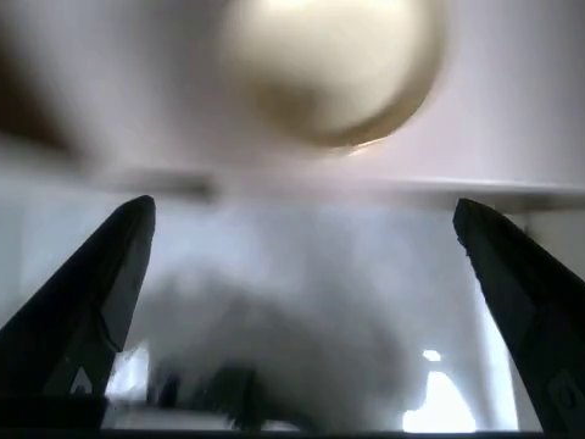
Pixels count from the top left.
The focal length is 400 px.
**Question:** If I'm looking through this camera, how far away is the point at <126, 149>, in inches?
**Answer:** 12.7 inches

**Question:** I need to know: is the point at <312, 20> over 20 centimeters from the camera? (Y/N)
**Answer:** Y

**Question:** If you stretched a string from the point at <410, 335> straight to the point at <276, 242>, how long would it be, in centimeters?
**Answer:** 28.7 centimeters

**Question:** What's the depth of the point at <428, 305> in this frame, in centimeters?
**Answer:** 69.8 centimeters

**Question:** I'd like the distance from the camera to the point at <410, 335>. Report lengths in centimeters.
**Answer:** 70.1 centimeters

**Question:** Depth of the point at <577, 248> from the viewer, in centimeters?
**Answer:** 36.9 centimeters

